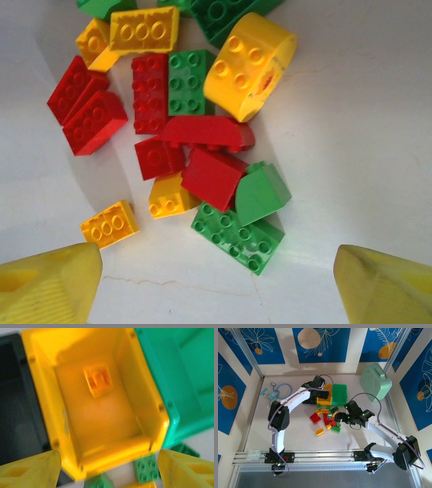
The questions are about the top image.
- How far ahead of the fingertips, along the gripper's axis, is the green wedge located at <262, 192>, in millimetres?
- Approx. 73mm.
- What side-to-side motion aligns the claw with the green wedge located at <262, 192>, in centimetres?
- 2.8cm to the right, approximately.
